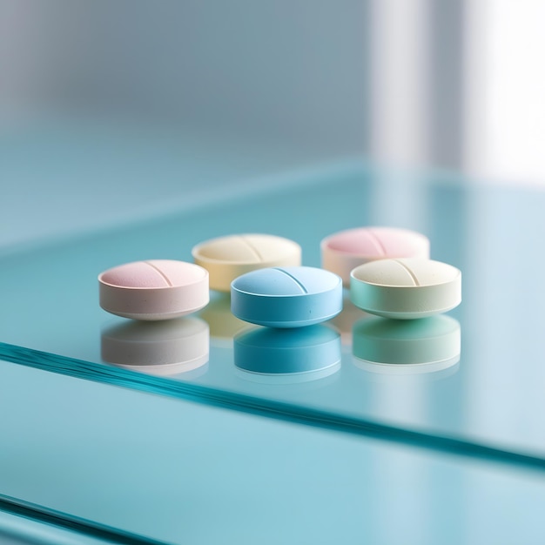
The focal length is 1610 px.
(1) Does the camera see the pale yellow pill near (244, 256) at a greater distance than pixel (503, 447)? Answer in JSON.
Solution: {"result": true}
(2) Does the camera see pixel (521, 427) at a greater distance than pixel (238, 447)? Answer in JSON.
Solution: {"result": false}
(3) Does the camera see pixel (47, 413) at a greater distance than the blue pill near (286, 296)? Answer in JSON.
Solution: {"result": true}
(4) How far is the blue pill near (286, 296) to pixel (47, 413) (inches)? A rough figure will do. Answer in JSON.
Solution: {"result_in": 2}
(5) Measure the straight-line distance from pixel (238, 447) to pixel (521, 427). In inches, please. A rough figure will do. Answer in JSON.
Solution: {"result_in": 2}
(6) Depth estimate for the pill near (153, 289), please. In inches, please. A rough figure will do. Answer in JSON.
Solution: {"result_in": 6}
